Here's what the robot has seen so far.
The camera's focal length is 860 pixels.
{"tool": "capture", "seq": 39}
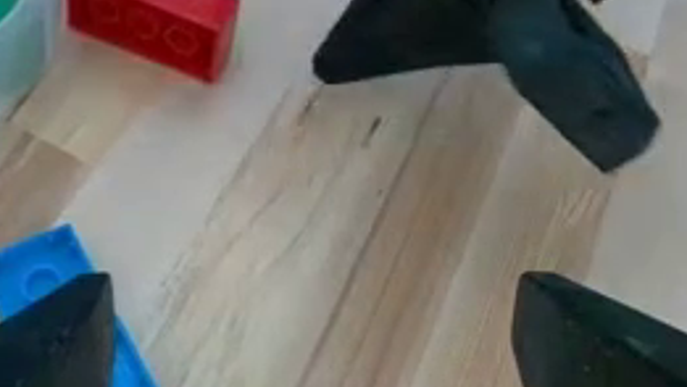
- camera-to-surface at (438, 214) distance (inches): 13
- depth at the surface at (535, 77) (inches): 9
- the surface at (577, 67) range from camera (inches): 9
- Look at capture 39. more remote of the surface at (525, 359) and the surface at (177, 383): surface at (177, 383)
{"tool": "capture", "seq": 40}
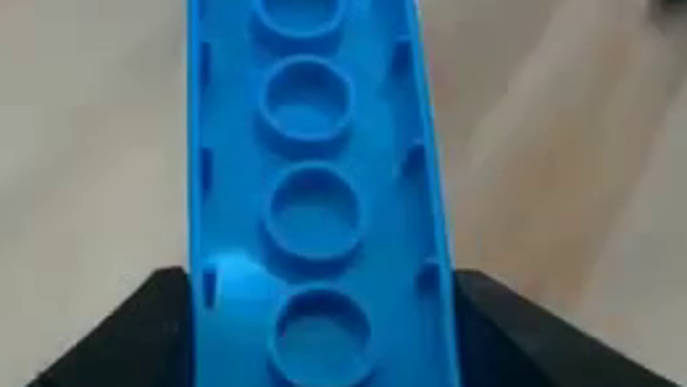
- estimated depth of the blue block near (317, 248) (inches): 4
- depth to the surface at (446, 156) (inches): 9
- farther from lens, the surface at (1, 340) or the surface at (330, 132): surface at (1, 340)
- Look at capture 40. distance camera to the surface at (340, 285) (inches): 4
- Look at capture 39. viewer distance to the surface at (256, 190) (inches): 12
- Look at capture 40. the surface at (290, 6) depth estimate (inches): 5
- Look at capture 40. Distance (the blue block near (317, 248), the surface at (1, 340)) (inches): 4
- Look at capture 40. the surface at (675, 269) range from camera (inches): 10
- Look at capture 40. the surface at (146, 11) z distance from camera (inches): 9
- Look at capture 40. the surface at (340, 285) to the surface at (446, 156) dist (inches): 6
